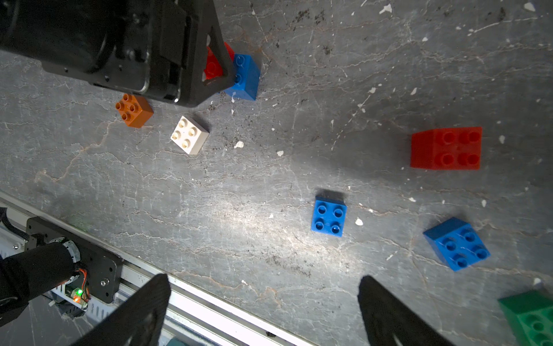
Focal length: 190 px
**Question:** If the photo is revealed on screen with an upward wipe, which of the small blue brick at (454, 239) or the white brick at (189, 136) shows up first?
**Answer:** the small blue brick

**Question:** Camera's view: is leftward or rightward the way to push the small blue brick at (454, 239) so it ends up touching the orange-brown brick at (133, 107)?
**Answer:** leftward

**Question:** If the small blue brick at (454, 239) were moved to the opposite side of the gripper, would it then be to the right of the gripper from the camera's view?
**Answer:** no

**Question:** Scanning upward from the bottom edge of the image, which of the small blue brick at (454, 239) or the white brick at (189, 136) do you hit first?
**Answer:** the small blue brick

